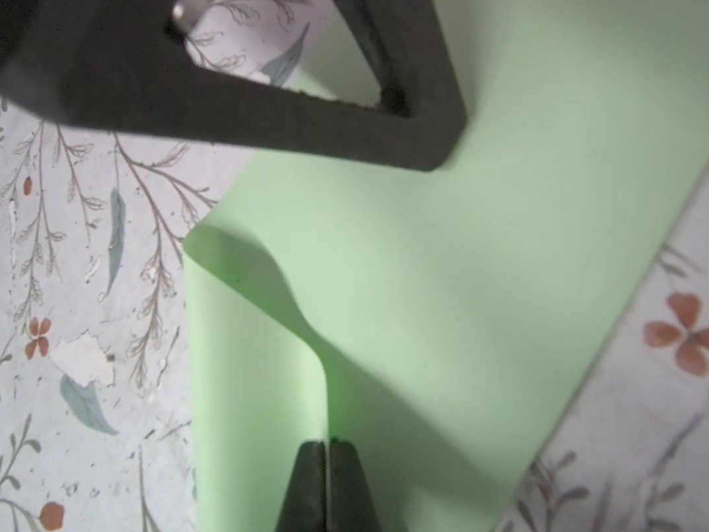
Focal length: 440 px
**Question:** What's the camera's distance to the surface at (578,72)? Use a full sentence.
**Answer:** Looking through the camera, the surface at (578,72) is about 9.5 cm away.

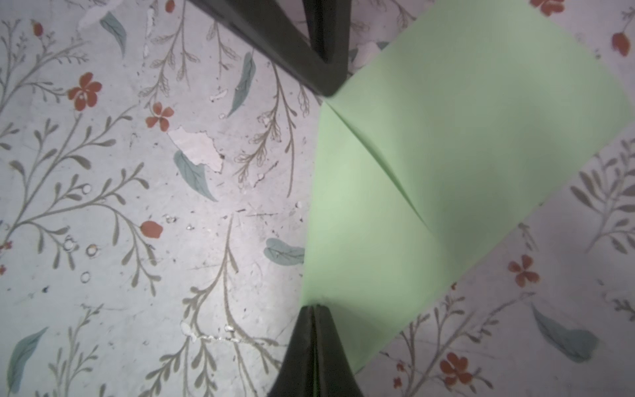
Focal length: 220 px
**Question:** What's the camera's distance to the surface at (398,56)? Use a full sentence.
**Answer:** Looking through the camera, the surface at (398,56) is about 11.3 cm away.

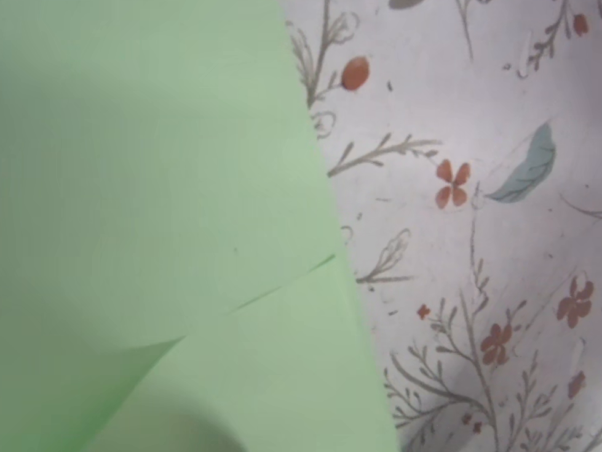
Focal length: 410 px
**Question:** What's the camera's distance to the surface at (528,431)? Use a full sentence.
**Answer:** Looking through the camera, the surface at (528,431) is about 14.4 cm away.

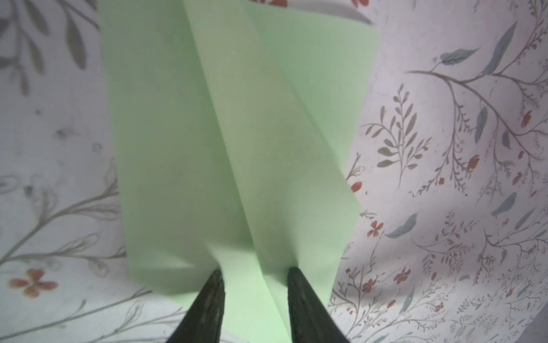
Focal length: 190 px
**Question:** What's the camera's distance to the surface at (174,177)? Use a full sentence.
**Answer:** Looking through the camera, the surface at (174,177) is about 7.4 cm away.

